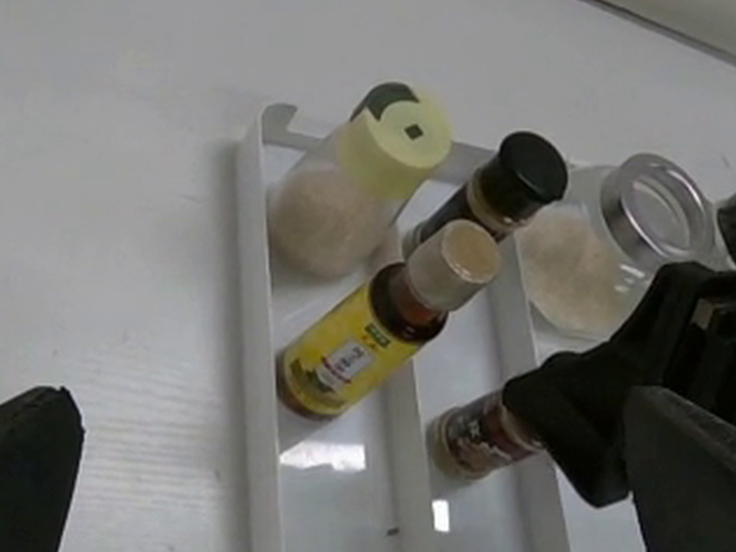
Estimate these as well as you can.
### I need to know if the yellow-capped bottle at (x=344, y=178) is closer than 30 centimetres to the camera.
no

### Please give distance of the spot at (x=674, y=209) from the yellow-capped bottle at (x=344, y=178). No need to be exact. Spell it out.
nineteen centimetres

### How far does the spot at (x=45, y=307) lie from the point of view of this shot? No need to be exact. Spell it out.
forty-two centimetres

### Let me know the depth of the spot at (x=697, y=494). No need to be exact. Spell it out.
eleven centimetres

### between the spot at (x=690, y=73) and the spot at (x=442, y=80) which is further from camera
the spot at (x=690, y=73)

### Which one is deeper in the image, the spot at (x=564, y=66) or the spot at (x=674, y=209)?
the spot at (x=564, y=66)

